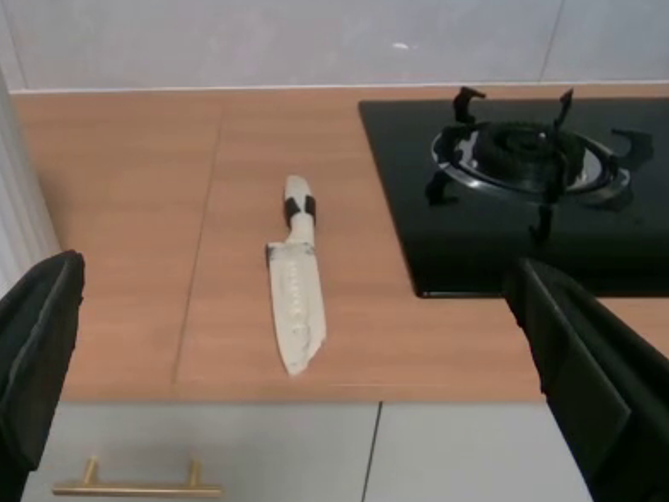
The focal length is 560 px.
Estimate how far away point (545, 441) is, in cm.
42.3
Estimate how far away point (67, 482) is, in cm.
47.2
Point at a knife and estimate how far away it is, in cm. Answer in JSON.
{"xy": [290, 256], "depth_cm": 47.3}
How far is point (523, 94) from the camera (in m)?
0.803
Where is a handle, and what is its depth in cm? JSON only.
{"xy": [86, 487], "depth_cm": 46.9}
